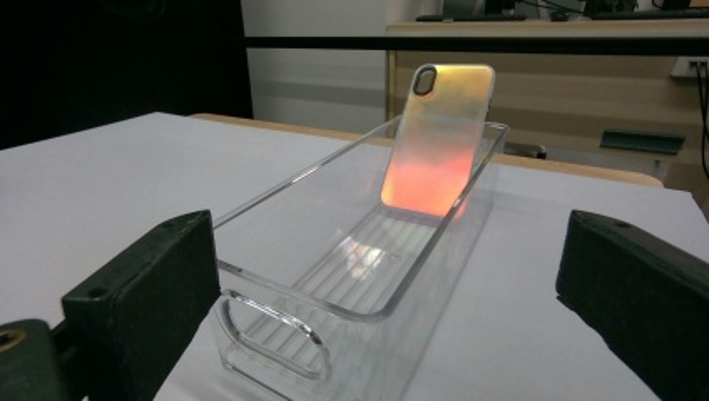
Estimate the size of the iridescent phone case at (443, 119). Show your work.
Actual size ~ 13.8 cm
Edge pixels: (419, 212), (457, 66)
Size in the image = sqrt((457 - 419)**2 + (212 - 66)**2) = 151 px
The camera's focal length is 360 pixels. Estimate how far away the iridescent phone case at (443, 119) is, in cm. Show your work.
Depth = focal length * actual size / size in the image = 360 * 13.8 / 151 = 32.9 cm
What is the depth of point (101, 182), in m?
0.403
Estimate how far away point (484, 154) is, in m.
0.310
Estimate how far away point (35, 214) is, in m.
0.336
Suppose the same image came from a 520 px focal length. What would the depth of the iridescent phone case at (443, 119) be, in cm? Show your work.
Depth = focal length * actual size / size in the image = 520 * 13.8 / 151 = 47.5 cm
